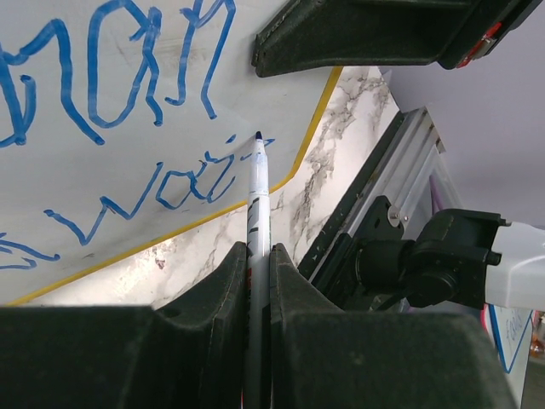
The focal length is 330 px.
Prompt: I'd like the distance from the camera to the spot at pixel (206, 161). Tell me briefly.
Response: It's about 156 millimetres away.

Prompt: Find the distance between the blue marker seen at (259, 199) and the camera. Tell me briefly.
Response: Around 138 millimetres.

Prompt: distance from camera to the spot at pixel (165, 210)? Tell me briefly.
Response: Roughly 174 millimetres from the viewpoint.

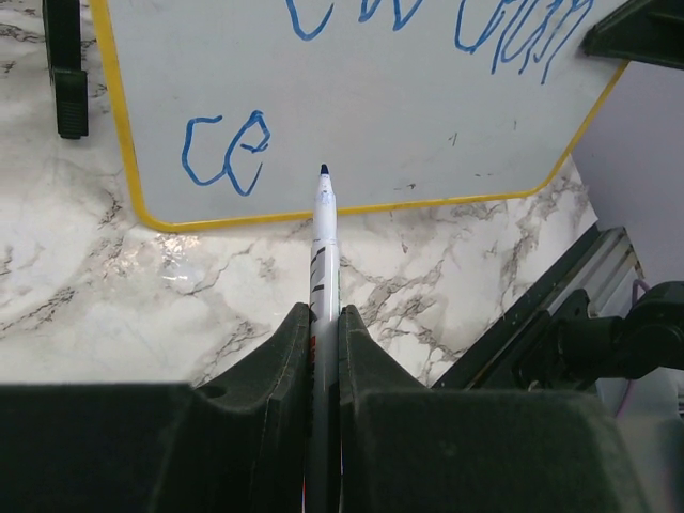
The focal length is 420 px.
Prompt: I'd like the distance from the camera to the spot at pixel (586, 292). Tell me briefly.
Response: It's about 536 millimetres away.

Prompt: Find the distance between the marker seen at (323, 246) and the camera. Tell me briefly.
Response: Around 142 millimetres.

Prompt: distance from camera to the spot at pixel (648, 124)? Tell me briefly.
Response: Roughly 586 millimetres from the viewpoint.

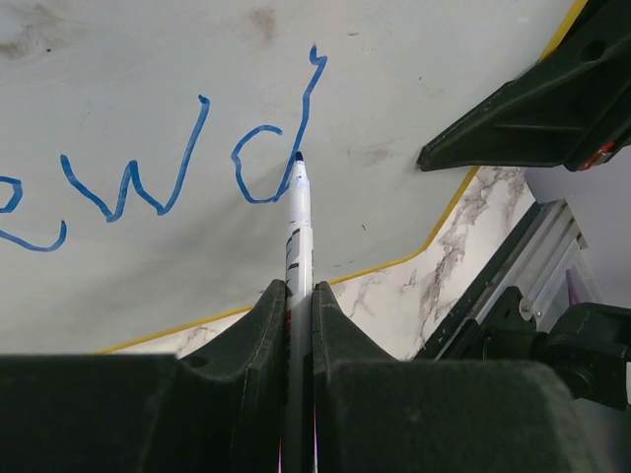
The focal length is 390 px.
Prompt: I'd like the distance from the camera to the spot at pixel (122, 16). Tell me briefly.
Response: It's about 95 millimetres away.

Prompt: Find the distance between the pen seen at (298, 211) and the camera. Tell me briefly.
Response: Around 143 millimetres.

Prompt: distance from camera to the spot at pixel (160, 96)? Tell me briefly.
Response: Roughly 116 millimetres from the viewpoint.

